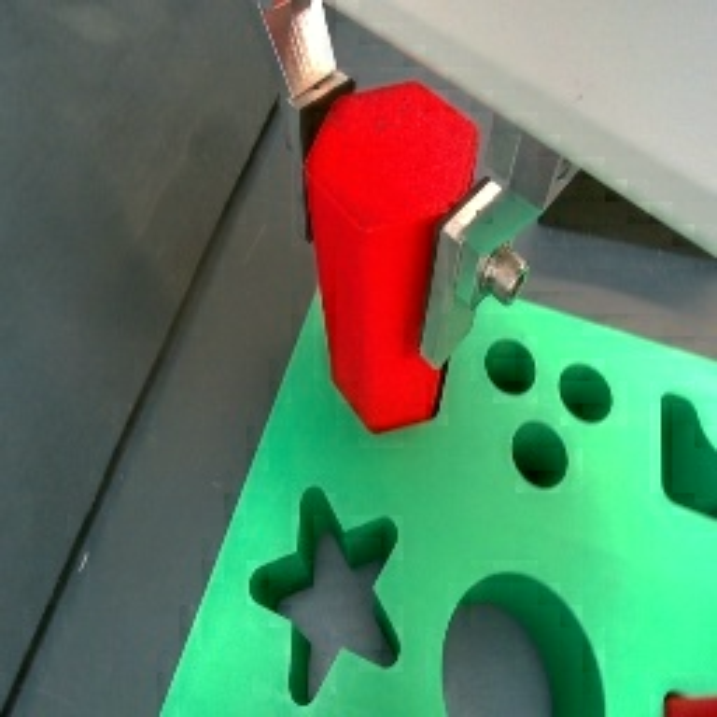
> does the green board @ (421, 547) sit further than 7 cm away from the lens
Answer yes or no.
Yes.
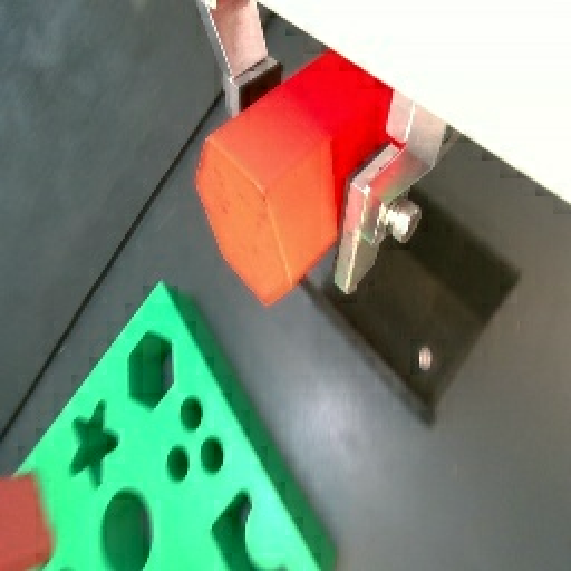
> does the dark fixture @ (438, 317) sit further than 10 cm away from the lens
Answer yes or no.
Yes.
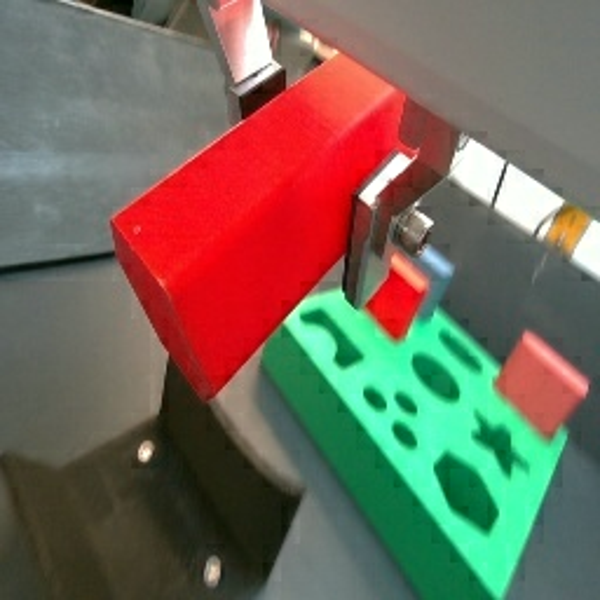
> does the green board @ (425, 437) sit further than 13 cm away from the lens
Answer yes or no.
Yes.
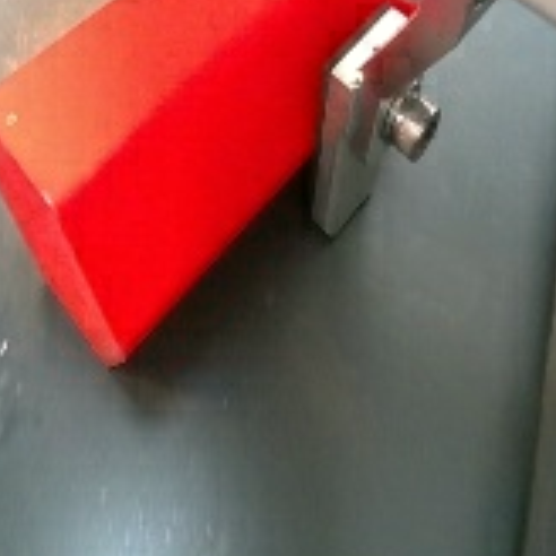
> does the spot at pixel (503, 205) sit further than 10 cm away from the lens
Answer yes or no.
Yes.
